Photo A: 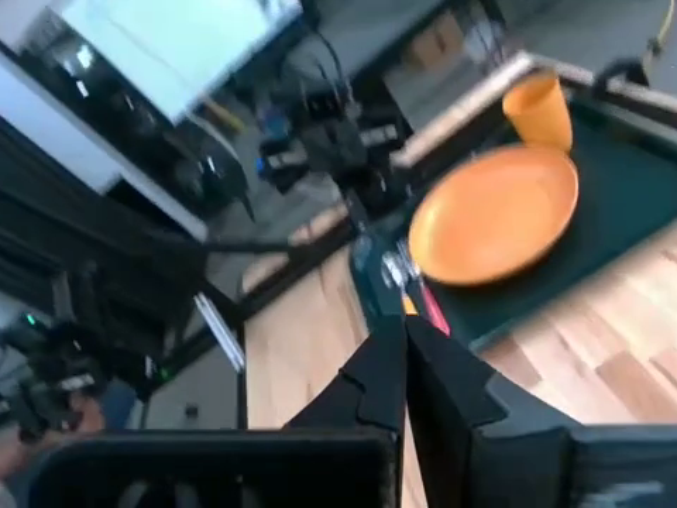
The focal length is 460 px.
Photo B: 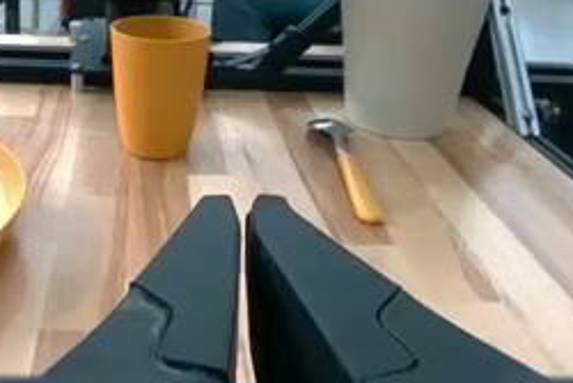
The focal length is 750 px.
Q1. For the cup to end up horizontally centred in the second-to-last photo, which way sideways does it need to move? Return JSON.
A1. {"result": "left"}

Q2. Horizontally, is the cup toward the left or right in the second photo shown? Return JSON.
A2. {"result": "left"}

